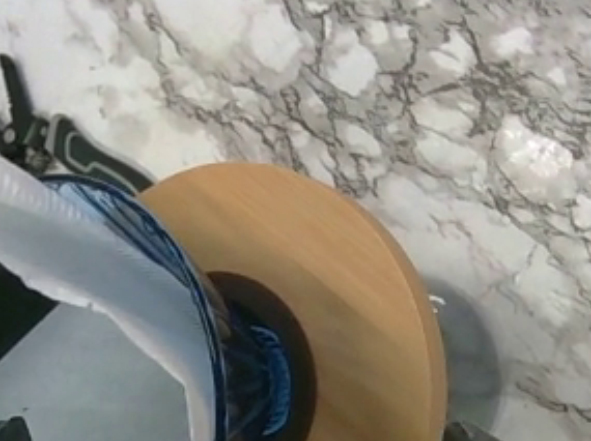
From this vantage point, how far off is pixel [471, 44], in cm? 34.4
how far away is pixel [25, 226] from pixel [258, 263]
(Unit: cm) 7.7
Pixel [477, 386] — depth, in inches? 12.5
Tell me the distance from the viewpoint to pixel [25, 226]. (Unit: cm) 14.7
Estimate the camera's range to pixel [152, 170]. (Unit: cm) 41.8
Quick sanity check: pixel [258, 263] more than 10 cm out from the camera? yes
